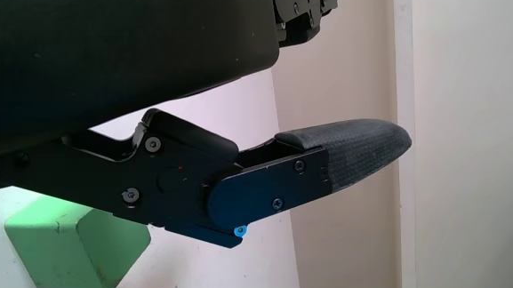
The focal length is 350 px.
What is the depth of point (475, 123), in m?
0.63
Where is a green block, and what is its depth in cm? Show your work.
Position in the image: (75, 248)
Edge pixels: (6, 232), (131, 265)
Span in pixels = √((131 − 6)² + (265 − 232)²) = 129 px
True span ≈ 6.5 cm
Depth = focal length × true span / span in pixels = 350 × 6.5 / 129 = 17.6 cm
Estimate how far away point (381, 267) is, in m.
0.72
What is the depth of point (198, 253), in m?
0.37
